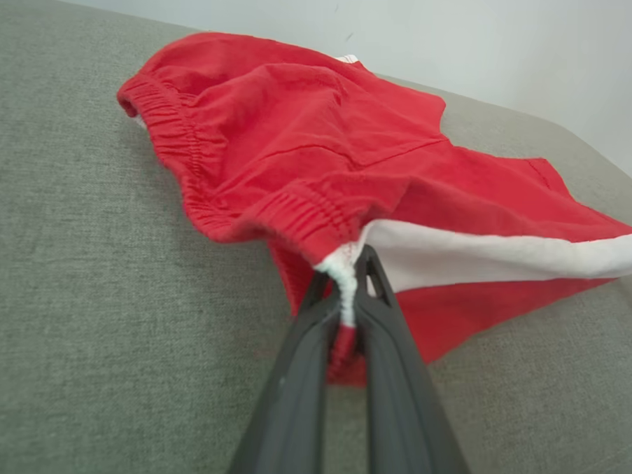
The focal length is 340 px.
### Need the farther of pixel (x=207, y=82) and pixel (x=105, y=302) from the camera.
Farther: pixel (x=207, y=82)

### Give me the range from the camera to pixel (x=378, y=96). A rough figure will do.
Somewhere near 30 centimeters.

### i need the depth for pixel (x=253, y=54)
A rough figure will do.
Around 23 centimeters.

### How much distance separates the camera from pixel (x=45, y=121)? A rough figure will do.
Estimated at 17 centimeters.

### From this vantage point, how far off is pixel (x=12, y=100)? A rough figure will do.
The depth is 18 centimeters.

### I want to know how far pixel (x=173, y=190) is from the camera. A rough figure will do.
Looks like 17 centimeters.

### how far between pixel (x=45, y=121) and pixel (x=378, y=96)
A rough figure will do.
roughly 24 centimeters

